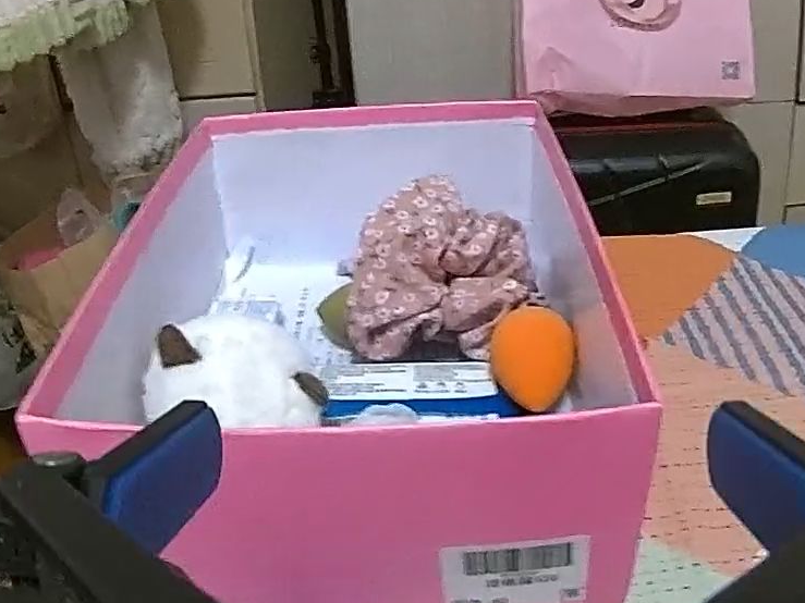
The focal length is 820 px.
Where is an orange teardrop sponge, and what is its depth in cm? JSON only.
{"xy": [529, 342], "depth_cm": 36.2}
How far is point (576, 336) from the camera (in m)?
0.359
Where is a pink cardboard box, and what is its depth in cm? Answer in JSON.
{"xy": [324, 529], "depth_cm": 23.9}
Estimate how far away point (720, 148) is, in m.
1.017
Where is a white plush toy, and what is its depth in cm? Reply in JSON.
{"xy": [244, 367], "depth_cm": 30.5}
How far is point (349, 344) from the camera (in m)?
0.431
